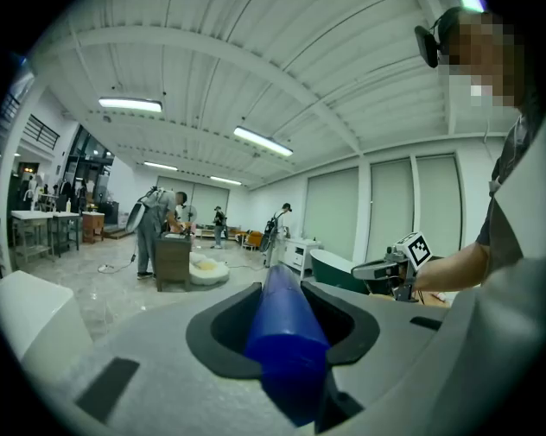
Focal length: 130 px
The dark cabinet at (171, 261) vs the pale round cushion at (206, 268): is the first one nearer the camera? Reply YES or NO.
YES
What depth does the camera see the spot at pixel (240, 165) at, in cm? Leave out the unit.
413.0
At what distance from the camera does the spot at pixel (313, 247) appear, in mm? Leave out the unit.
2728
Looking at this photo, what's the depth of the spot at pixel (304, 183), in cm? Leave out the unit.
362.2
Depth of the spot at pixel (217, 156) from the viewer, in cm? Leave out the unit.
360.4
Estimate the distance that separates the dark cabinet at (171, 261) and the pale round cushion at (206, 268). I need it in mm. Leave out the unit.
712
